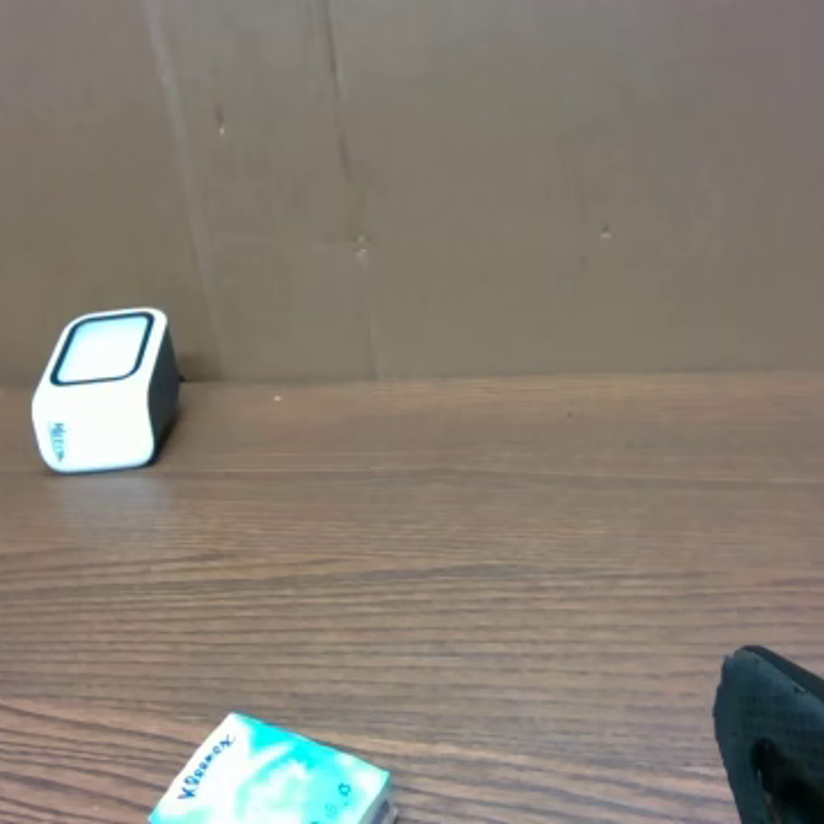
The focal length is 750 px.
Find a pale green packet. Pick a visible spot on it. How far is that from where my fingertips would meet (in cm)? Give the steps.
Where the fingertips would meet: pixel (362, 681), depth ≈ 9.5 cm
Pale green packet: pixel (262, 777), depth ≈ 26.5 cm
Forward = object depth − fingertip depth = 26.5 − 9.5 = 17.0 cm
Right of the fingertips ≈ -3.6 cm
Down from the fingertips ≈ 9.7 cm
Straight-line distance = √(forward² + right² + down²) = √(17.0² + (-3.6)² + 9.7²) = 19.9 cm
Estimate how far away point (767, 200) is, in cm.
52.0
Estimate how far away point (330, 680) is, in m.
0.34
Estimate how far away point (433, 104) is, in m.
0.55
